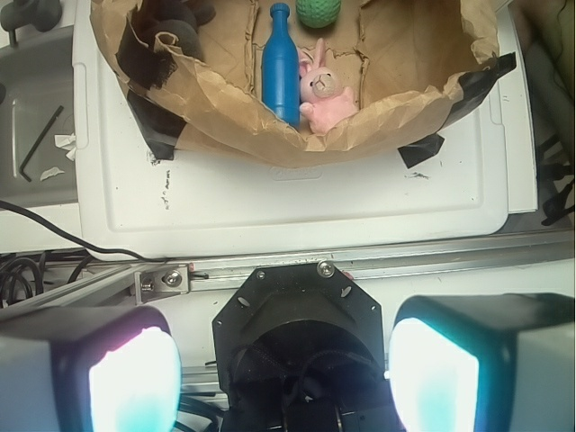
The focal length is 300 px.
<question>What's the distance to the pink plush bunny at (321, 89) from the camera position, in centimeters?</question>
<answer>25.2 centimeters</answer>
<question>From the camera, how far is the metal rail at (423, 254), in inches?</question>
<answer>11.5 inches</answer>
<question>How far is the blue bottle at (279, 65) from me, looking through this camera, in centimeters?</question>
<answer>25.6 centimeters</answer>
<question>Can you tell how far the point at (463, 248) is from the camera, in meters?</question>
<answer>0.290 meters</answer>
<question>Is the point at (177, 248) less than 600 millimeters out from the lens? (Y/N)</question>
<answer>Y</answer>
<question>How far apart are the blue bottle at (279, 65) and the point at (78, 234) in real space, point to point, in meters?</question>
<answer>0.259 meters</answer>
